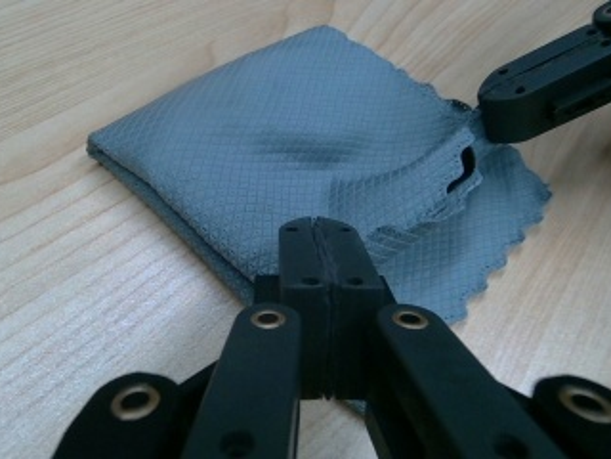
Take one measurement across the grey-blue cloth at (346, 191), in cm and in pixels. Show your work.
Actual span ≈ 11.6 cm
Endpoints: (217, 69), (465, 305)
Span in the image = sqrt((465 - 217)^2 + (305 - 69)^2) = 342 px
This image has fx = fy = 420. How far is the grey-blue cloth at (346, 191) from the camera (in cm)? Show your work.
Depth = focal length * actual span / span in the image = 420 * 11.6 / 342 = 14.2 cm
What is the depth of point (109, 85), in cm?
16.7
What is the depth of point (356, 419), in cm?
10.8
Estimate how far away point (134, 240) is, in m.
0.130
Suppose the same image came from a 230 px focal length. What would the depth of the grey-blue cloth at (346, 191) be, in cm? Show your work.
Depth = focal length * actual span / span in the image = 230 * 11.6 / 342 = 7.8 cm
